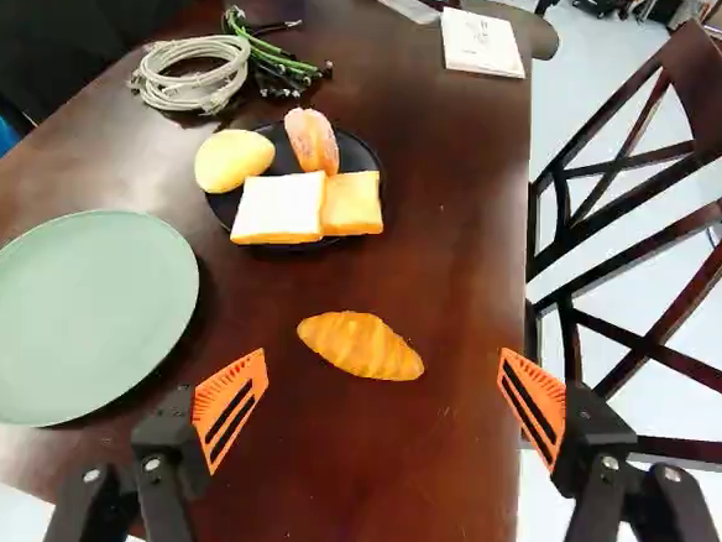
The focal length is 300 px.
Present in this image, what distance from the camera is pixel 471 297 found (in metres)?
0.370

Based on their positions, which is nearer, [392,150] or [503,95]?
[392,150]

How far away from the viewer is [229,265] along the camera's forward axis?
1.241 feet

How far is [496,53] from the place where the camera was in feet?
2.208

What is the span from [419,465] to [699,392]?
1539mm

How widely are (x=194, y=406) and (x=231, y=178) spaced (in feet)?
1.165

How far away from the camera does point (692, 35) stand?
533 millimetres

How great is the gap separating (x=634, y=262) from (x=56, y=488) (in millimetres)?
851

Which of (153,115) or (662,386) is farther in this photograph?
(662,386)

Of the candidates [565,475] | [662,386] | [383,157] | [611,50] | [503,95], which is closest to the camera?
[565,475]

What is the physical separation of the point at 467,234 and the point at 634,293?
1379mm

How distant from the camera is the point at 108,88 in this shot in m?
0.539

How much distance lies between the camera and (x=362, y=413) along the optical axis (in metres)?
0.296

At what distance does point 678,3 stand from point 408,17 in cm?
444.6

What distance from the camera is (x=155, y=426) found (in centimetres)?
10.8

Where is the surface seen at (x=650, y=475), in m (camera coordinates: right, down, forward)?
(0.103, 0.073, 0.089)

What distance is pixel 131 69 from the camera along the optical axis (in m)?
0.569

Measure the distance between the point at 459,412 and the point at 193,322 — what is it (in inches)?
12.22

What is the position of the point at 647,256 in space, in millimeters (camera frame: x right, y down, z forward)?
(512, -27, 486)

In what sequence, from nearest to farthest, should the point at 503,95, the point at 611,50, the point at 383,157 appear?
the point at 383,157 < the point at 503,95 < the point at 611,50

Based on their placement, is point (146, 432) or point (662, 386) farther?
point (662, 386)

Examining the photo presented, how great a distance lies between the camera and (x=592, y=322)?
21.70 inches

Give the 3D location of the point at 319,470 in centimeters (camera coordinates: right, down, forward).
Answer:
(-3.9, 19.1, 26.9)
